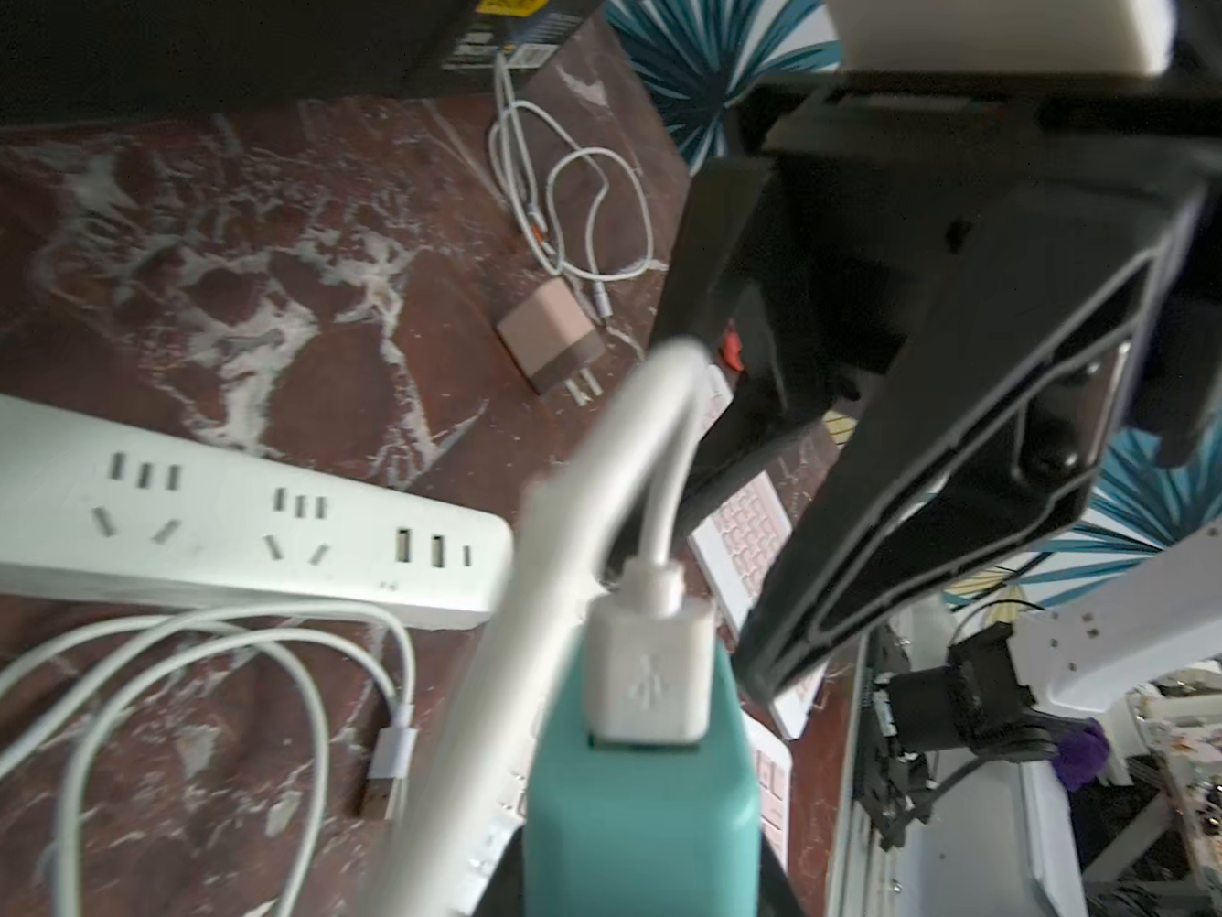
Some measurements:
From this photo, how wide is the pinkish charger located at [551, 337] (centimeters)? 4.6
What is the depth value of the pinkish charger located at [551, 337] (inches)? 12.6
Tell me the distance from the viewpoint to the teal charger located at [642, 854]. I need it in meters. 0.063
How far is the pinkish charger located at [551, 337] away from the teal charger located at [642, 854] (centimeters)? 28.5
